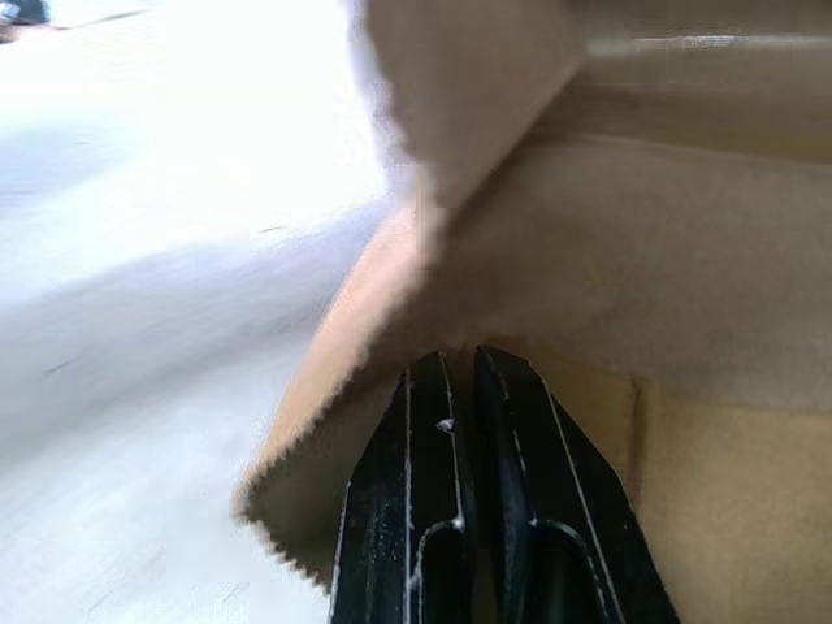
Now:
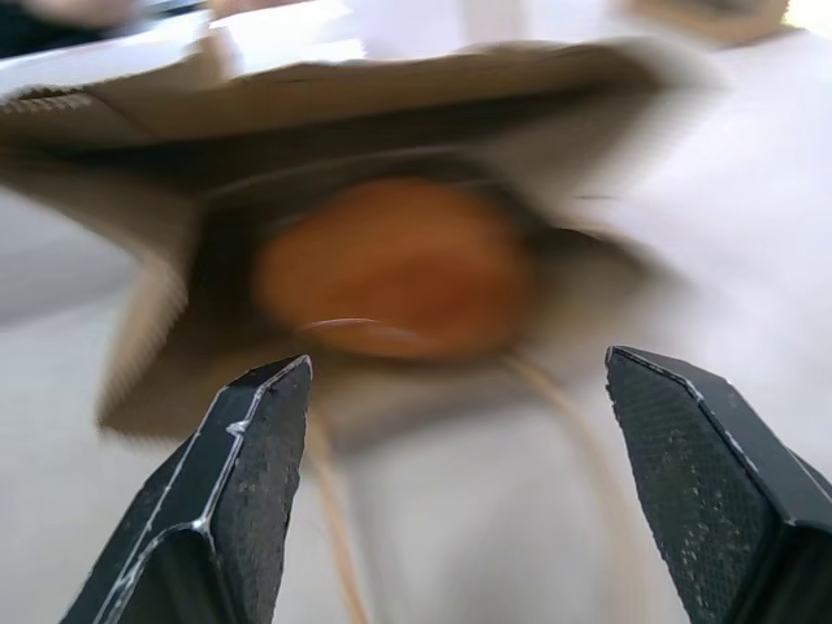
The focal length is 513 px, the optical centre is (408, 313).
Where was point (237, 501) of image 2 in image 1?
on the gripper
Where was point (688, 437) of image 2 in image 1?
on the gripper
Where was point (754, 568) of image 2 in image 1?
on the gripper
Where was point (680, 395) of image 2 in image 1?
on the gripper
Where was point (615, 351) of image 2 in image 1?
on the gripper
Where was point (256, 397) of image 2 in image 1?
on the gripper
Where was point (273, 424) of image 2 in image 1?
on the gripper
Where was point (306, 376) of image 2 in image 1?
on the gripper
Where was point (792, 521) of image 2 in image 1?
on the gripper
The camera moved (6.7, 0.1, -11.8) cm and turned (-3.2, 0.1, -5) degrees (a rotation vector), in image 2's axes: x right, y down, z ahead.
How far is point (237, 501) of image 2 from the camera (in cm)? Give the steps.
Same point in image 1: it moves with the camera, so can't triangulate
Depth by eye ≈ 6.3 cm
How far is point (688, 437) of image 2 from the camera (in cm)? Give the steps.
Same point in image 1: it moves with the camera, so can't triangulate
Depth by eye ≈ 7.3 cm
